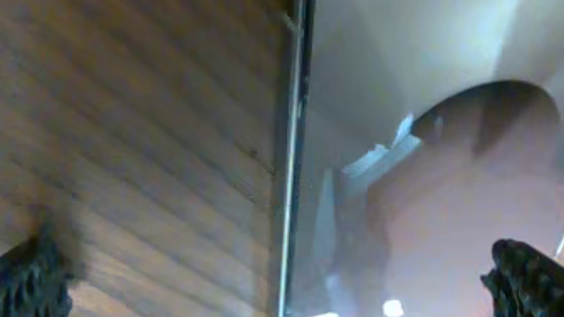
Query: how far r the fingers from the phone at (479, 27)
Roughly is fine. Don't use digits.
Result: Five centimetres
